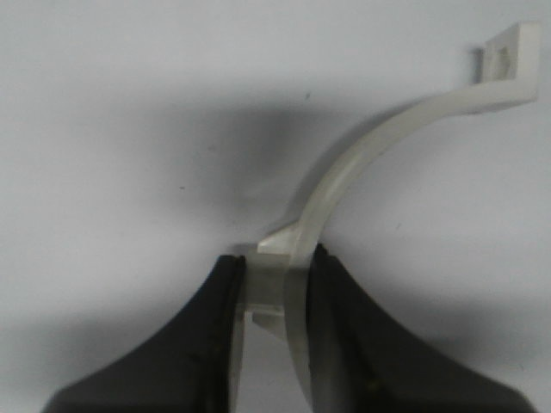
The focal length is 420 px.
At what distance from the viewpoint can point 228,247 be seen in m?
0.14

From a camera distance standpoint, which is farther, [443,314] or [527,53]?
[443,314]

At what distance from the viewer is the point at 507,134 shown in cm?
14.5

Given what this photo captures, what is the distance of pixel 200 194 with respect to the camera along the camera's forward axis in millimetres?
136

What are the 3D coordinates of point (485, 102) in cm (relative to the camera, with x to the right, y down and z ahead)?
(5.9, -2.4, 12.1)

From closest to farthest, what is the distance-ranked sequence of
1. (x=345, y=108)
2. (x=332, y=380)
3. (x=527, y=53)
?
(x=332, y=380) < (x=527, y=53) < (x=345, y=108)

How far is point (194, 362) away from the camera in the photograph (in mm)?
67

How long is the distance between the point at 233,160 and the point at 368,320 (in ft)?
0.23

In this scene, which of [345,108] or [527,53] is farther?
[345,108]

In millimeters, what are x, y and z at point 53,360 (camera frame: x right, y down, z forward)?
(-70, 55, 135)

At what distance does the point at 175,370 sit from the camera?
6.4cm

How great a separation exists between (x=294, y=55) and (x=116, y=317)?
0.333 ft

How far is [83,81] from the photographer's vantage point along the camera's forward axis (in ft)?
0.43

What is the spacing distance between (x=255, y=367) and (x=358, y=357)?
0.08 metres

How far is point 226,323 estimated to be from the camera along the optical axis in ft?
0.29

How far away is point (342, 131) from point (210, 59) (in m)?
0.05

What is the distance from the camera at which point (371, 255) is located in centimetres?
14.3

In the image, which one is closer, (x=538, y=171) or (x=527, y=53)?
(x=527, y=53)

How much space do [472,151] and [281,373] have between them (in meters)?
0.10

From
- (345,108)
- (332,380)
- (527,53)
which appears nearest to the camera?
(332,380)

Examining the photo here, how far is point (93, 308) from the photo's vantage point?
5.30 inches

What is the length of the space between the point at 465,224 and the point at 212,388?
0.368 ft

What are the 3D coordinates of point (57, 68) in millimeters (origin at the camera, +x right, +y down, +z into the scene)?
(-66, -36, 129)
